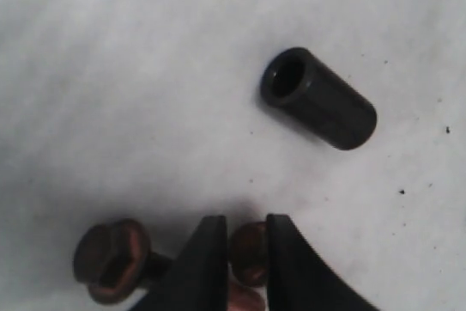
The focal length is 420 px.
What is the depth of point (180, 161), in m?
0.114
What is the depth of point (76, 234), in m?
0.107
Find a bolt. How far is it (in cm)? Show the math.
Pixel: (248, 257)
Edges: (248, 222), (248, 286)
Size in pixels = 286 - 222 = 64 px
True size ≈ 1.8 cm
Distance = focal length × true size / size in pixels = 420 × 1.8 / 64 = 11.8 cm
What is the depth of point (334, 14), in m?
0.121
